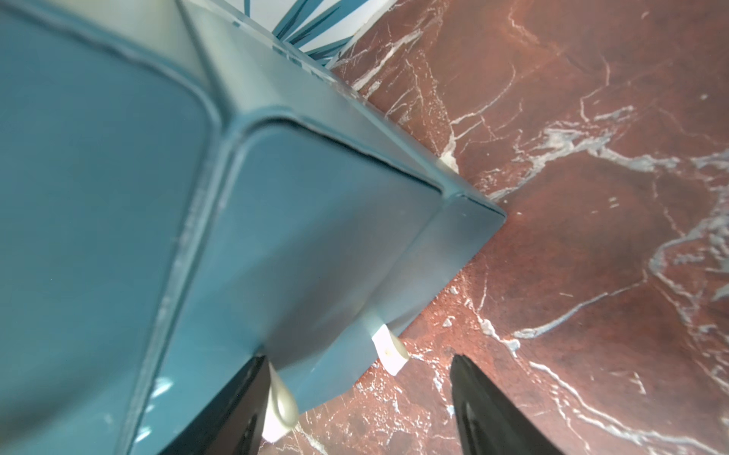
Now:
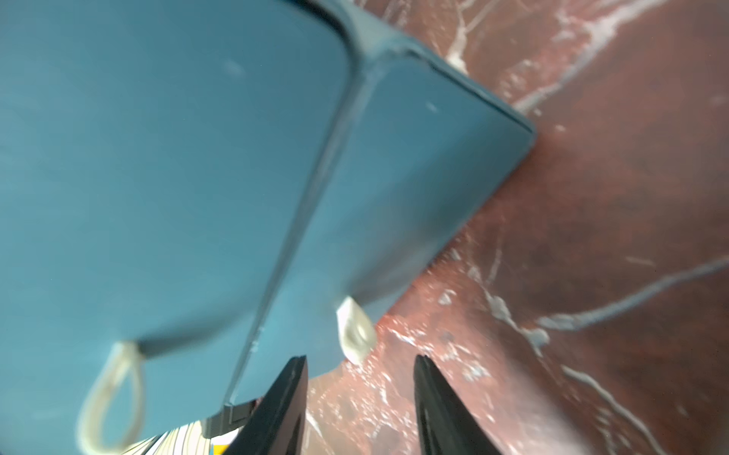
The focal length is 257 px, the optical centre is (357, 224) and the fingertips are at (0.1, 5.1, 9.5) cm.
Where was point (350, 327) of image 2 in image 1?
[387, 347]
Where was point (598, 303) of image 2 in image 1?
[547, 320]
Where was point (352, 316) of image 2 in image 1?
[390, 338]
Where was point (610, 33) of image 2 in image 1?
[542, 165]
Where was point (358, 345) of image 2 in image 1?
[395, 362]
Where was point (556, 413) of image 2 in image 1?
[528, 393]
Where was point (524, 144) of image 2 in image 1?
[501, 223]
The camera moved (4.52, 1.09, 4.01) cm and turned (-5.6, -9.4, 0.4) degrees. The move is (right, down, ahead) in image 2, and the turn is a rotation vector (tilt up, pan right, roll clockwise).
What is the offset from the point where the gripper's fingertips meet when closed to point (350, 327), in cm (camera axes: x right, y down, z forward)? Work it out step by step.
In image 1: (387, 347)
Lens distortion: small
Without the rotation = (387, 347) rotated by (5.6, 9.4, -0.4) degrees = (430, 320)
Disparity in x = 430 - 350 = 80 px
Pixels from centre = 430 - 357 = 73 px
Depth = (focal length * move right - pixels from centre * move ahead) / disparity = (257 * 4.52 - 73 * 4.01) / 80 = (1161.64 - 292.73) / 80 = 868.91 / 80 = 10.9 cm
Right of the camera ≈ -0.3 cm
Down from the camera ≈ 4.1 cm
Offset = (right, down, depth) - fingertips = (-0.3, 4.1, 10.9) - (0.1, 5.1, 9.5) = (-0.4, -1.0, 1.4) cm
Between the fingers? no
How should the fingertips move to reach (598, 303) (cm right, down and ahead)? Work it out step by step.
In image 1: (547, 320)
Lens distortion: small
Without the rotation = (547, 320) rotated by (5.6, 9.4, -0.4) degrees = (614, 303)
Disparity in x = 614 - 598 = 16 px
Pixels from centre = 614 - 357 = 257 px
Depth = (focal length * move right - pixels from centre * move ahead) / disparity = (257 * 4.52 - 257 * 4.01) / 16 = (1161.64 - 1030.57) / 16 = 131.07 / 16 = 8.2 cm
Right of the camera = (x - centre x) * depth / focal length = (598 - 357) * 8.2 / 257 = 7.7 cm
Down from the camera = (y - centre y) * depth / focal length = (303 - 224) * 8.2 / 257 = 2.5 cm
Offset = (right, down, depth) - fingertips = (7.7, 2.5, 8.2) - (0.1, 5.1, 9.5) = (7.6, -2.6, -1.3) cm
Between the fingers? no
